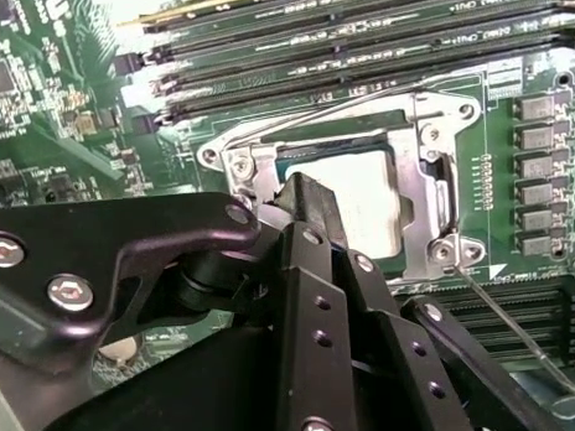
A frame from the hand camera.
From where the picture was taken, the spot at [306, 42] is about 16.8 cm away.
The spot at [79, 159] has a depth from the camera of 19.5 cm.
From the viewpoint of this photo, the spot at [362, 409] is 8.1 cm away.
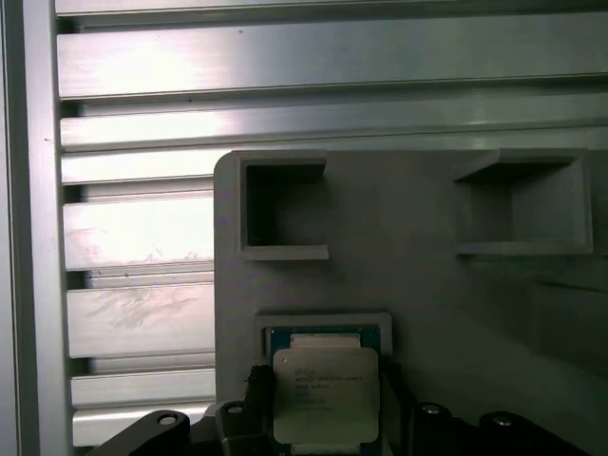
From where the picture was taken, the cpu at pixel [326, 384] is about 14.8 cm away.
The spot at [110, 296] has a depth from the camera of 17.2 cm.
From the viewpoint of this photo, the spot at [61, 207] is 17.3 cm away.
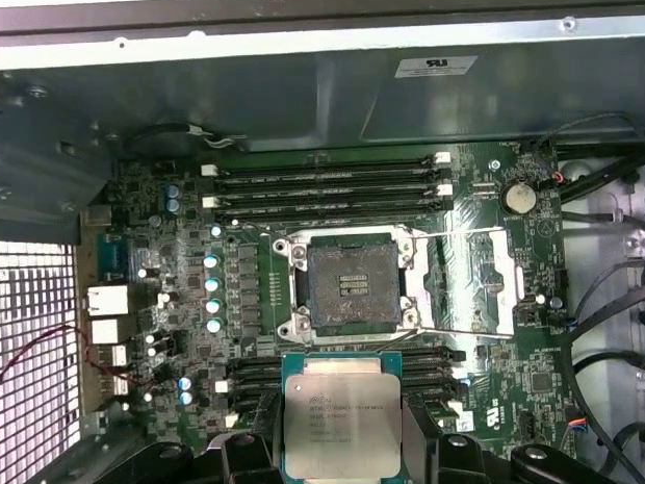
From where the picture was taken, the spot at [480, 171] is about 27.8 cm away.
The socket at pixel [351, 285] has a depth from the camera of 27.0 cm.
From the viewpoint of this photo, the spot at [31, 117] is 16.0 cm away.
